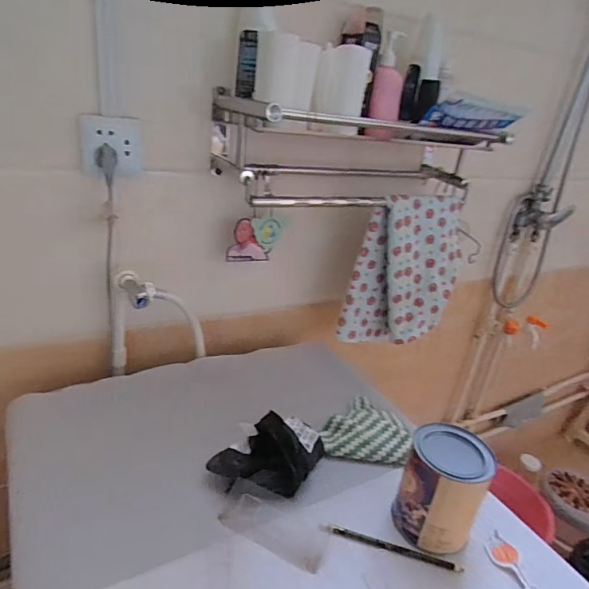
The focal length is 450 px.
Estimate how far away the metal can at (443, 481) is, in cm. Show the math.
Edges: (462, 427), (424, 551)
True size ≈ 16.4 cm
Size in the image = sqrt((462 - 424)^2 + (551 - 427)^2) = 130 px
Distance = focal length * true size / size in the image = 450 * 16.4 / 130 = 56.8 cm
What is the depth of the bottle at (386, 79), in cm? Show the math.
Edges: (396, 31), (380, 139)
True size ≈ 19.9 cm
Size in the image = sqrt((396 - 380)^2 + (139 - 31)^2) = 109 px
Distance = focal length * true size / size in the image = 450 * 19.9 / 109 = 82.2 cm
